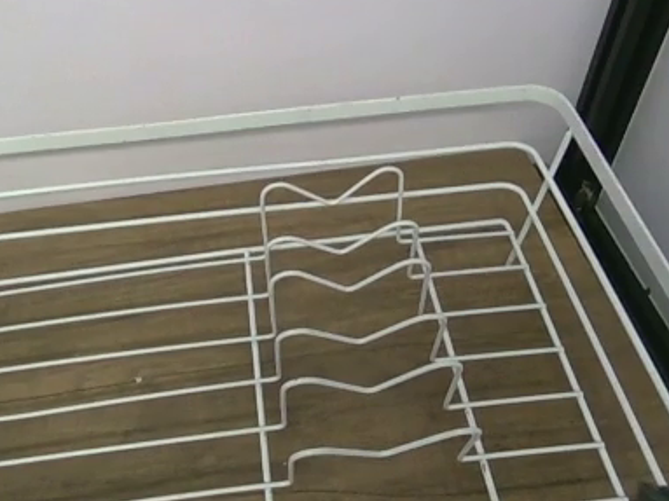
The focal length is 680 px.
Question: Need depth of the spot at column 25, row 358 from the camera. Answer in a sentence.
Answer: The camera sees the spot at column 25, row 358 at a depth of 0.409 m.

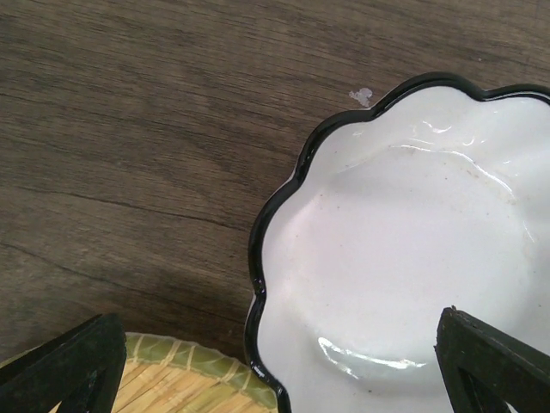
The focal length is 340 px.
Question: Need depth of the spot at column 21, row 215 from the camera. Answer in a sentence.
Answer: The camera sees the spot at column 21, row 215 at a depth of 0.138 m.

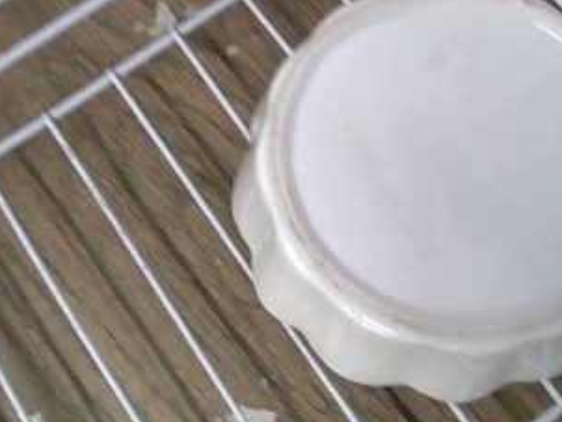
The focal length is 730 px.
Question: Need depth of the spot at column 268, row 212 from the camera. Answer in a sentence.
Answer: The camera sees the spot at column 268, row 212 at a depth of 0.212 m.

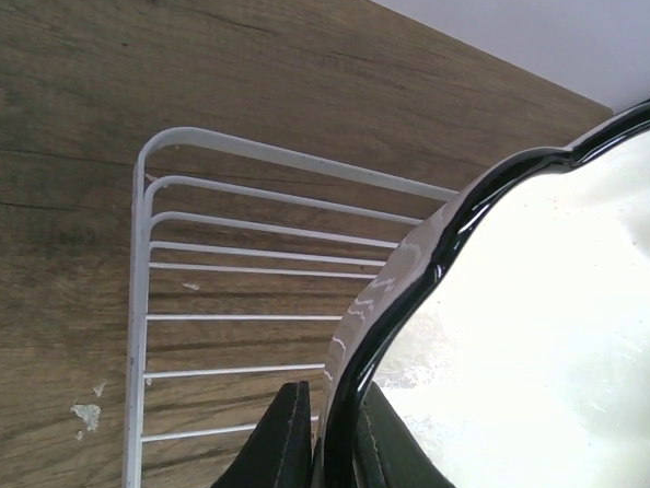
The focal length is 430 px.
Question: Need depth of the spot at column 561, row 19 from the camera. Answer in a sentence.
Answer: The camera sees the spot at column 561, row 19 at a depth of 0.503 m.

